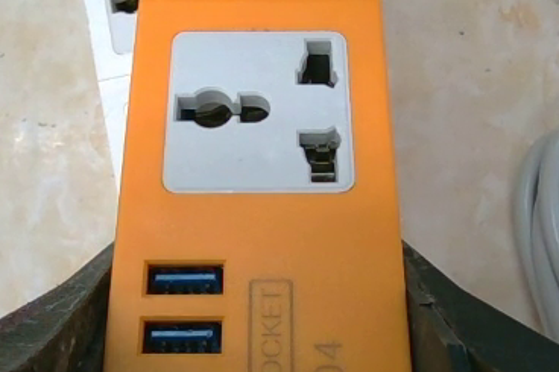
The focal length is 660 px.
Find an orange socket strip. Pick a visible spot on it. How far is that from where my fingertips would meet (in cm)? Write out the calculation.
Where the fingertips would meet: pixel (268, 250), depth ≈ 14.9 cm
Orange socket strip: pixel (257, 170), depth ≈ 11.6 cm
Forward = object depth − fingertip depth = 11.6 − 14.9 = -3.3 cm
Right of the fingertips ≈ -0.1 cm
Down from the fingertips ≈ -1.8 cm
Distance = √(forward² + right² + down²) = √((-3.3)² + (-0.1)² + (-1.8)²) = 3.8 cm
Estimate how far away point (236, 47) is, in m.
0.126
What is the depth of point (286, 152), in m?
0.118
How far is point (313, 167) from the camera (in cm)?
11.9
